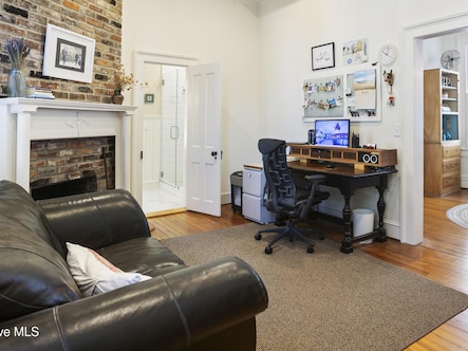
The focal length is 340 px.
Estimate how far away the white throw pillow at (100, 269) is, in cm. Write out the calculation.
Opposite edges: (66, 243), (147, 280)
Physical size ≈ 32.2 cm
Size in the image = √((147 − 66)² + (280 − 243)²) = 89 px
Depth = focal length × physical size ÷ size in the image = 340 × 32.2 ÷ 89 = 123.0 cm
